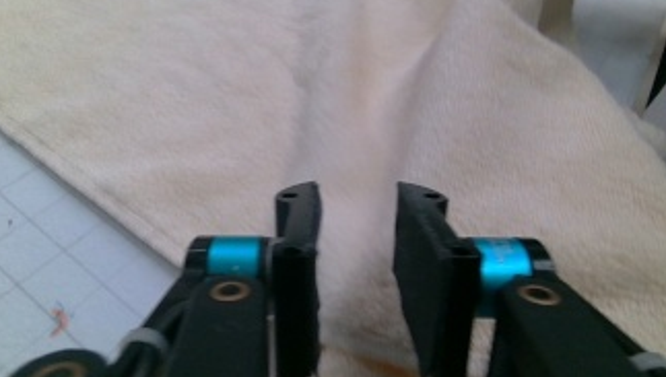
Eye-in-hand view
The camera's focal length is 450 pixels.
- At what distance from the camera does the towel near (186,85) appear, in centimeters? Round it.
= 25
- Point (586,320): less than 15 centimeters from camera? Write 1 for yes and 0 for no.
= 1
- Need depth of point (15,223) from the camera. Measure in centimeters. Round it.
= 18
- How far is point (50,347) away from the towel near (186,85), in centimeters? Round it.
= 15
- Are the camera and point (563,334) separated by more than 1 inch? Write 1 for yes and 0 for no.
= 1
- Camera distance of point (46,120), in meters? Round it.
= 0.22
